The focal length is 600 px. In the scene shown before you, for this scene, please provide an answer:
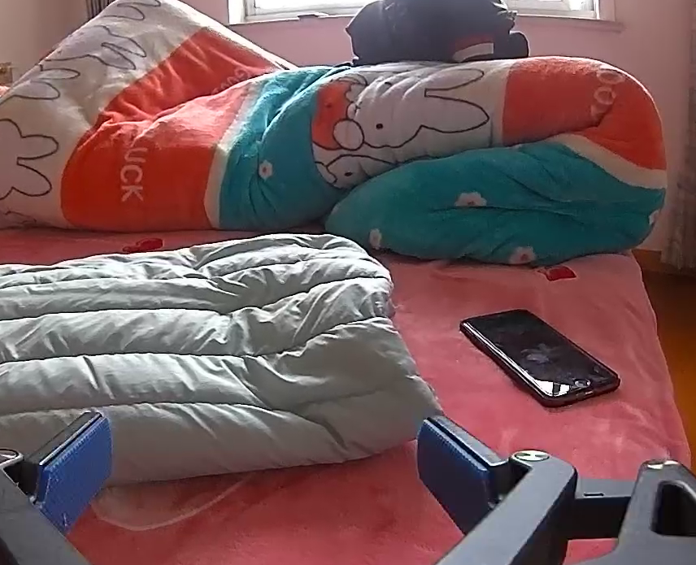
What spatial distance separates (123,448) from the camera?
0.884ft

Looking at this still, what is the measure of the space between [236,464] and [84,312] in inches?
6.55

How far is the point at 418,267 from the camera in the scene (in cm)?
62.7

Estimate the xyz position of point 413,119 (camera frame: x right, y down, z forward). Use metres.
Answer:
(0.080, -0.191, 0.697)

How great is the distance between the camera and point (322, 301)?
362 millimetres

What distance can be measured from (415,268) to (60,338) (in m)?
0.378

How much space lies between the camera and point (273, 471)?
30.3cm

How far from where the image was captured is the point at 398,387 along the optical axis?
1.017ft

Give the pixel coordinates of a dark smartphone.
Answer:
[540, 358]

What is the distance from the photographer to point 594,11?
1.693 metres

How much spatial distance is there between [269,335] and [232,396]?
0.059 m

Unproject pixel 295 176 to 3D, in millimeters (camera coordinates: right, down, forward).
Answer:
(-65, -134, 756)

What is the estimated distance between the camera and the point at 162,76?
909mm

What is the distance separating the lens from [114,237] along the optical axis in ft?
2.556

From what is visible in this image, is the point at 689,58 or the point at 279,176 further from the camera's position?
the point at 689,58

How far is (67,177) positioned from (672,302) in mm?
1581

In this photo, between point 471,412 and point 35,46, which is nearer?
point 471,412

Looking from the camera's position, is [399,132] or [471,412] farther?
[399,132]
